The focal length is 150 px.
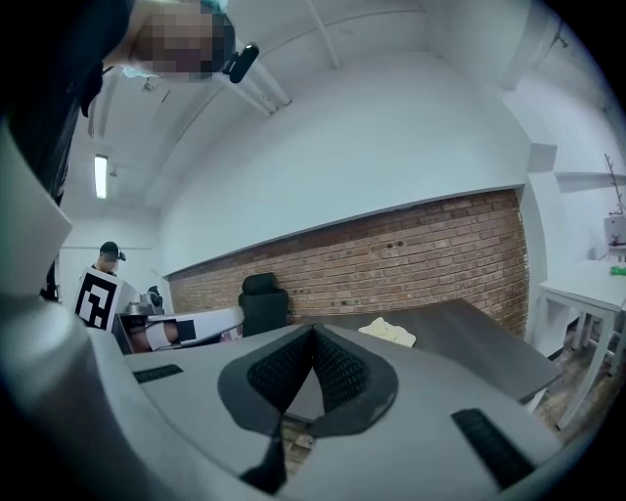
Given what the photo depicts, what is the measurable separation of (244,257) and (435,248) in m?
1.641

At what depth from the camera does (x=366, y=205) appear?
850mm

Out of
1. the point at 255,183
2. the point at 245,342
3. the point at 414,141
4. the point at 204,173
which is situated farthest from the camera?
the point at 204,173

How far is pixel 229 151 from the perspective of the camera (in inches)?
55.65

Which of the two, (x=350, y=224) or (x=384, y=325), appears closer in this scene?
(x=384, y=325)

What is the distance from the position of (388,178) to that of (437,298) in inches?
32.84

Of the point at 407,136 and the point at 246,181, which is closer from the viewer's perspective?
the point at 407,136

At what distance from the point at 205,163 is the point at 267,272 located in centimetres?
183.4

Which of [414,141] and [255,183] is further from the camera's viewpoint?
[255,183]

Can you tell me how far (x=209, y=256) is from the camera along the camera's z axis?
1.507 m

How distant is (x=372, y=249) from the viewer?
3.158 ft

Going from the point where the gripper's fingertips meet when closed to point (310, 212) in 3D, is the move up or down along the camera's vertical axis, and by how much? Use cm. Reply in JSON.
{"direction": "up", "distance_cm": 32.7}

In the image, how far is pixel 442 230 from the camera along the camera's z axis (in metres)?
0.772

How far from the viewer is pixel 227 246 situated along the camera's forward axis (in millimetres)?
1361

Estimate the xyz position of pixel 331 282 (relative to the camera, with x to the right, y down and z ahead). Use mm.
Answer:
(129, 221, 1079)

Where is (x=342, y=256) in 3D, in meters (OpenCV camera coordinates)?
(0.208, 0.031, 1.045)

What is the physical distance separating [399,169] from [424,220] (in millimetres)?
363

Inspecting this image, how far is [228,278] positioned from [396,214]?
1.771 meters

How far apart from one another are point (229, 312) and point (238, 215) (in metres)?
1.371

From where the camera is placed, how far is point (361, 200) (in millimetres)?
861

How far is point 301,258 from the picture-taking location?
3.866ft

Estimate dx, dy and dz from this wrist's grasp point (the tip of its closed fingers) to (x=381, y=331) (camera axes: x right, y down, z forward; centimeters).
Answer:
(30.0, 28.5, 45.3)

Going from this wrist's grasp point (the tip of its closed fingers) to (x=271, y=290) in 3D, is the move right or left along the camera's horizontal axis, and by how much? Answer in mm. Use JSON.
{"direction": "left", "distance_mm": 341}

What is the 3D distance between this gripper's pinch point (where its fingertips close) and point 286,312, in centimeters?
108.8

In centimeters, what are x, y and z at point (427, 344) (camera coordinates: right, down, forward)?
(47.1, 38.1, 46.1)

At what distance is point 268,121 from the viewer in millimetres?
1182

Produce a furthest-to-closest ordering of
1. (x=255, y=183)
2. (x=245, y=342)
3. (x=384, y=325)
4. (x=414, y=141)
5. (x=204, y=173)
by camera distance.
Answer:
(x=204, y=173)
(x=255, y=183)
(x=414, y=141)
(x=384, y=325)
(x=245, y=342)
